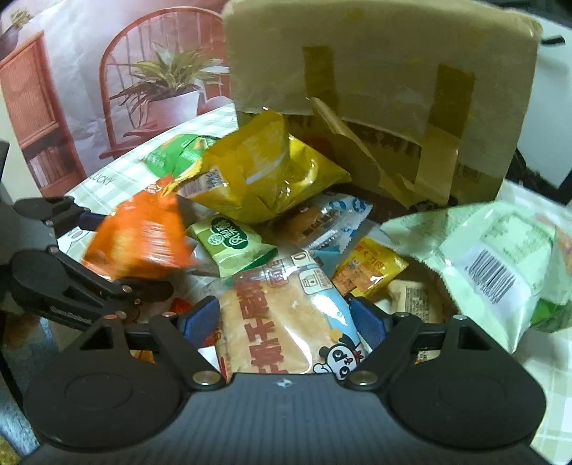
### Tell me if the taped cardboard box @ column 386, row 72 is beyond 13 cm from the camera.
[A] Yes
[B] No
[A] Yes

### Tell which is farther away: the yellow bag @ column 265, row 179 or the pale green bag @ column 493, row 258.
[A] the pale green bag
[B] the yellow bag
[B] the yellow bag

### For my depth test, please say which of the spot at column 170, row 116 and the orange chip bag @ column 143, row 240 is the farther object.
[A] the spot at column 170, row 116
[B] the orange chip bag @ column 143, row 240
[A] the spot at column 170, row 116

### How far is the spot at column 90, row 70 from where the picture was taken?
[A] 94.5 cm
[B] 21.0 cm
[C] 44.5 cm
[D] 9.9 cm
[C] 44.5 cm

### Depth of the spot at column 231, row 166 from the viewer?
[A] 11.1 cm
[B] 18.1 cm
[B] 18.1 cm

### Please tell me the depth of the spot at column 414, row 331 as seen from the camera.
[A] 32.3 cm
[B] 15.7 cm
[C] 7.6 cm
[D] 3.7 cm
[C] 7.6 cm

